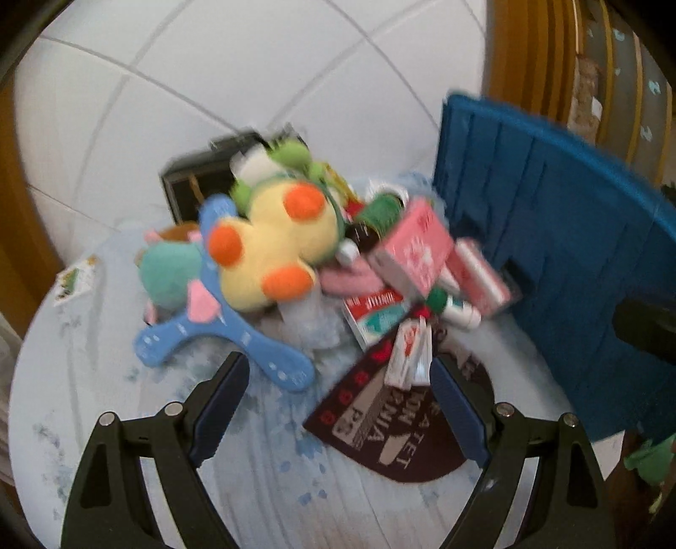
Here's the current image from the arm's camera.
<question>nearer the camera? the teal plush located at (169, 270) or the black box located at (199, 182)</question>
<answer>The closer one is the teal plush.</answer>
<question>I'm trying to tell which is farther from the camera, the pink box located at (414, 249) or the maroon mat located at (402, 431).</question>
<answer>The pink box, it's more distant.</answer>
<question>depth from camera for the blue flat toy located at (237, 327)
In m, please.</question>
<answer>0.295 m.</answer>
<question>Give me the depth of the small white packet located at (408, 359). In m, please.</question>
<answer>Somewhere near 0.267 m.</answer>
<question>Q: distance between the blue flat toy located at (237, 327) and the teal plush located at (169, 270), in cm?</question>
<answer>I get 11.4 cm.</answer>
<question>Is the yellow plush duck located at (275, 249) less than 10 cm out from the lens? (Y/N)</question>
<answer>N</answer>
